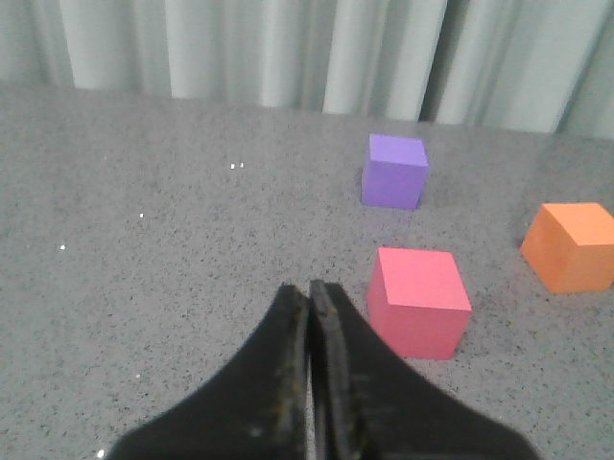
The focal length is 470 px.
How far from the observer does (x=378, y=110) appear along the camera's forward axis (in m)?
0.74

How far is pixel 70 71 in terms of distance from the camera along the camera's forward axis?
0.72 meters

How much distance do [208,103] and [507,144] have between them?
43.6 cm

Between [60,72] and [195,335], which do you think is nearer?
[195,335]

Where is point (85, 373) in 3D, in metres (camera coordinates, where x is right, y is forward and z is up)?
(-0.156, 0.334, -0.116)

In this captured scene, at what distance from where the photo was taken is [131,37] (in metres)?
0.70

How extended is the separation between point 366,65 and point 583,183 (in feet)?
1.09

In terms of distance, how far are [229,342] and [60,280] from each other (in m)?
0.16

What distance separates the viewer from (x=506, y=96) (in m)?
0.72

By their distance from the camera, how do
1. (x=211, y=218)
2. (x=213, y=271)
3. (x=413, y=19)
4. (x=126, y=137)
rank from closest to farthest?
1. (x=213, y=271)
2. (x=211, y=218)
3. (x=126, y=137)
4. (x=413, y=19)

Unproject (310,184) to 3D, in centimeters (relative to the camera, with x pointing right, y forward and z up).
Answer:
(0.3, 54.8, 2.8)

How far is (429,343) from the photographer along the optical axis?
0.36 metres

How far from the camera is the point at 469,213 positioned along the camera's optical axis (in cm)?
52.9

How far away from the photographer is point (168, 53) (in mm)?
682

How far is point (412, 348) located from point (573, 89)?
20.61 inches

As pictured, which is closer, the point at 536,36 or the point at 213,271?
the point at 213,271

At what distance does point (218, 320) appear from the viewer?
1.248ft

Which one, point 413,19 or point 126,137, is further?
point 413,19

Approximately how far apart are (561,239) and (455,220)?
0.371ft

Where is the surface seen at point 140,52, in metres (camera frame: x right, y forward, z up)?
(-0.251, 0.710, 0.235)

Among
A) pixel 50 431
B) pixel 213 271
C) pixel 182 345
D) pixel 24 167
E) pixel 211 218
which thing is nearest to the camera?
pixel 50 431

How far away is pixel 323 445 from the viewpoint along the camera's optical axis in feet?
0.29
